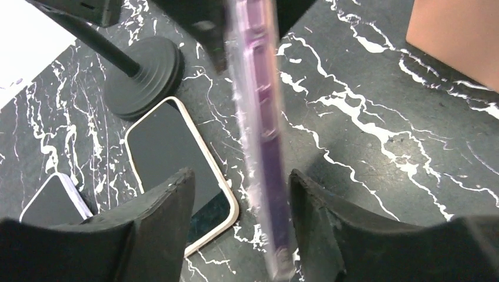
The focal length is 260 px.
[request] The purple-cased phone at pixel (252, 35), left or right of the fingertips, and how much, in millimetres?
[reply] 4 right
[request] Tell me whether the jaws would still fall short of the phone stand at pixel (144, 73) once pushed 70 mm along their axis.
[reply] Yes.
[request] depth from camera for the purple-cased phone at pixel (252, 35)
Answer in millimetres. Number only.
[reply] 71
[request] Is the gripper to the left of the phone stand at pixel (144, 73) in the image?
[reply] No.
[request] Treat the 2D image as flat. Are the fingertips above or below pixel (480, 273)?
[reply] Above.
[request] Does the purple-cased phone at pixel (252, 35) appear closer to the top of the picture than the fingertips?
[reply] Yes.
